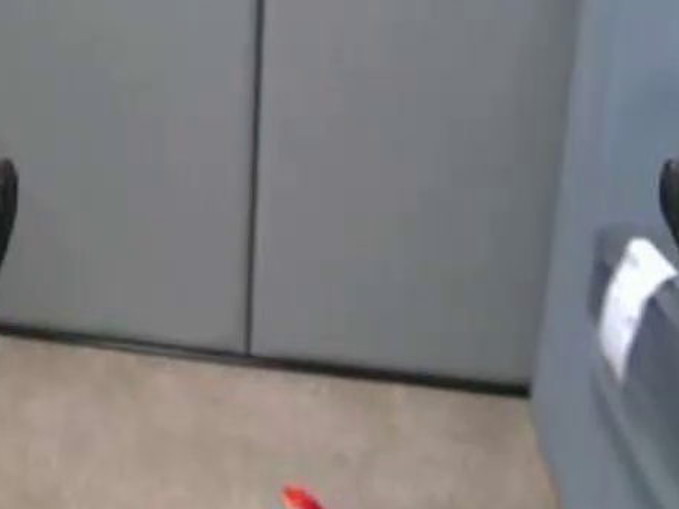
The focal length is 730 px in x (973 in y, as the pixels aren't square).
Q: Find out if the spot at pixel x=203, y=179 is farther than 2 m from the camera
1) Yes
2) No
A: 2)
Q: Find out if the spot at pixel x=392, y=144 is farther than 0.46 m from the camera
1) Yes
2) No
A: 1)
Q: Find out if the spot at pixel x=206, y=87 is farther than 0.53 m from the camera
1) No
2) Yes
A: 2)
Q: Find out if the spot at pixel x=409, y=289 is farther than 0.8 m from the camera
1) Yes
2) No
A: 1)
